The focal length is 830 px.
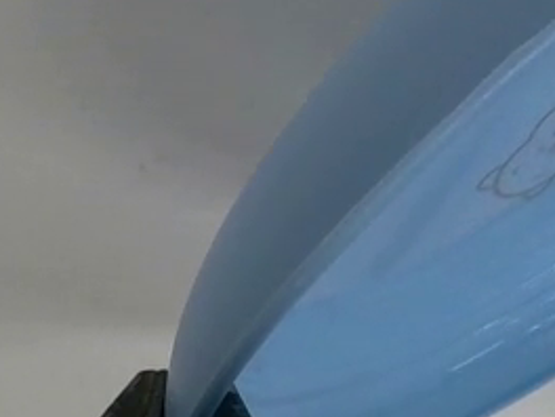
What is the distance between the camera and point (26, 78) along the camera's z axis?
0.780ft

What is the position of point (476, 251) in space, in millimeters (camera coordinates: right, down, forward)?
(48, 11, 206)

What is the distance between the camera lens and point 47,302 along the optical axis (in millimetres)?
276

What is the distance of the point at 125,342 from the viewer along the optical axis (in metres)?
0.286

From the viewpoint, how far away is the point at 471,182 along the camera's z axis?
0.605 ft

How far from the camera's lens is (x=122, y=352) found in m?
0.289

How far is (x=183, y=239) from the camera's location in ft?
0.873

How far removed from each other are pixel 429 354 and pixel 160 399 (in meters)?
0.115

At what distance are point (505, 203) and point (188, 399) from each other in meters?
0.112

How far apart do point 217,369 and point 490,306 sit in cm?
12.9

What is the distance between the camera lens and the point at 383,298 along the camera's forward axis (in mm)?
198

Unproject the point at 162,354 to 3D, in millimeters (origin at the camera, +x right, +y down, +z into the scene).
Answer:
(-41, 53, 290)

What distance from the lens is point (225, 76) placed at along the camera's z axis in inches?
9.49

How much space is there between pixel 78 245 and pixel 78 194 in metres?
0.019

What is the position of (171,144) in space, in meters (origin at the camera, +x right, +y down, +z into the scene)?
(-0.032, -0.019, 0.250)

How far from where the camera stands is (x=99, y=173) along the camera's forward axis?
0.833 ft
